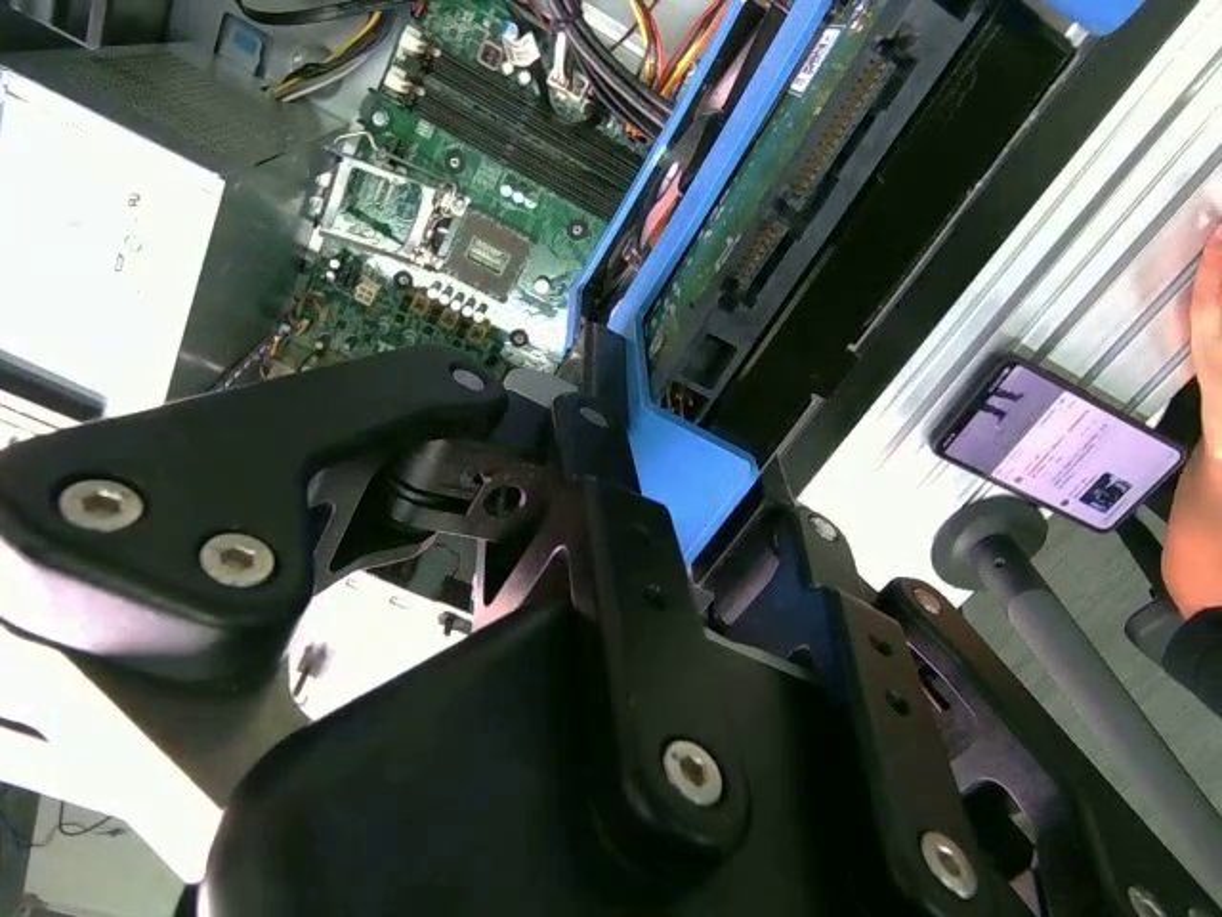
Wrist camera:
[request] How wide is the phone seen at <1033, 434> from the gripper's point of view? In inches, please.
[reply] 3.2 inches
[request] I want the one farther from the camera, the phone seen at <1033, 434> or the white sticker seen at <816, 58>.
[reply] the phone
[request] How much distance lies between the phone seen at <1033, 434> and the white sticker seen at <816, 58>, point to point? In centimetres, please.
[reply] 44.3 centimetres
